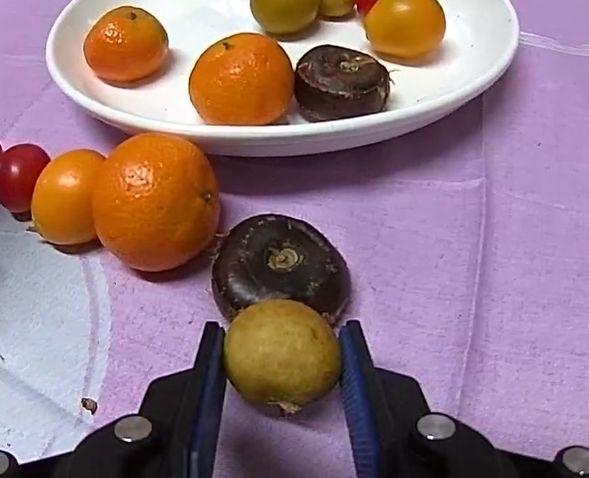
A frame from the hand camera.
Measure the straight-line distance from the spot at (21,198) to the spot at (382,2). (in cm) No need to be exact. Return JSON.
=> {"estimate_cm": 19}
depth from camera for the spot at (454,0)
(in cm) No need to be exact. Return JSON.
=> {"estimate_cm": 26}
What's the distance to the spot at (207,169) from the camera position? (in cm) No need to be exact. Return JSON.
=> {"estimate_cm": 16}
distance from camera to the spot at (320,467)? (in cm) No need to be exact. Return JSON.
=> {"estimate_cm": 12}
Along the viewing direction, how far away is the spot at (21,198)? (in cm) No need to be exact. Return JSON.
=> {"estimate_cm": 18}
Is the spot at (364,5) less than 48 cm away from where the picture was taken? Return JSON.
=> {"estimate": true}
